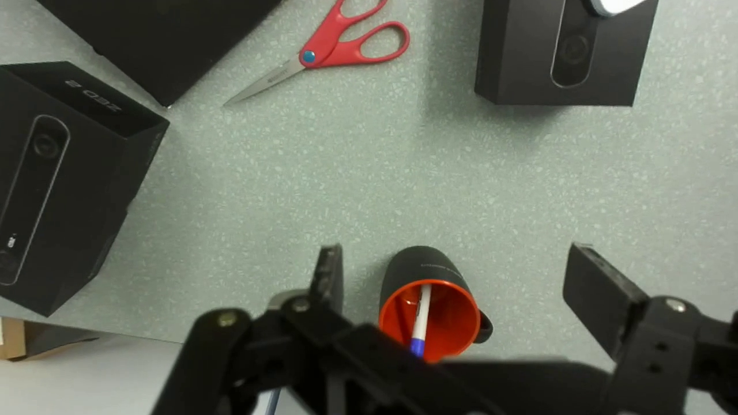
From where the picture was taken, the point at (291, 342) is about 11.0 cm away.
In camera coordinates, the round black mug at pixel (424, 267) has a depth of 37.5 cm.
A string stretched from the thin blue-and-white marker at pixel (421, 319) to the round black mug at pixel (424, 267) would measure 5.2 cm.
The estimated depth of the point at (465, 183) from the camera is 41.2 cm.
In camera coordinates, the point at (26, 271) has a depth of 36.9 cm.
